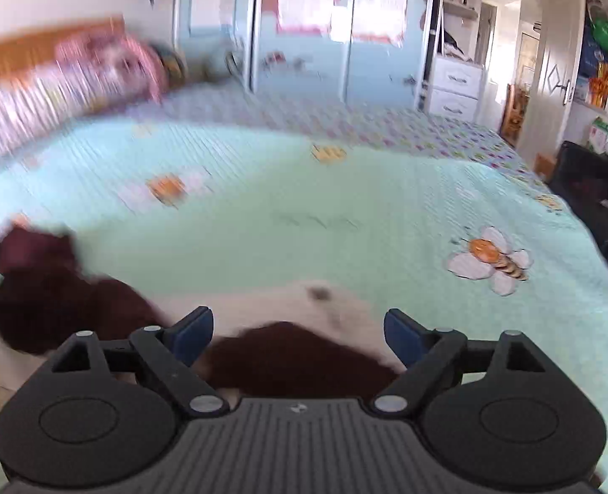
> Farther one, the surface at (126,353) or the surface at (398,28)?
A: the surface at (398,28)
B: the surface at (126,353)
A
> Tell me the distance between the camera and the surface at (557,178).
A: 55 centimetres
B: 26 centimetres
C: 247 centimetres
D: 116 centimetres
D
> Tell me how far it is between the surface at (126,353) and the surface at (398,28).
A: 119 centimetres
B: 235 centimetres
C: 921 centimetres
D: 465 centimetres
B
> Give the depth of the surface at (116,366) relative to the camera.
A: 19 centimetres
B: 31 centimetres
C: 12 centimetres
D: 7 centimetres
D
